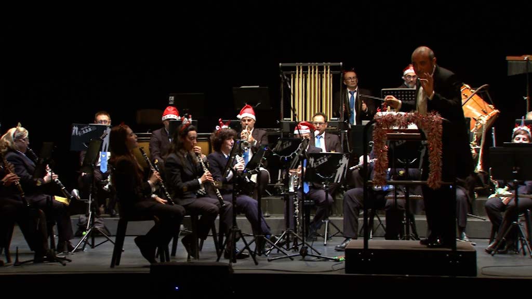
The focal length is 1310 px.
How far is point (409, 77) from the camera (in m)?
16.727
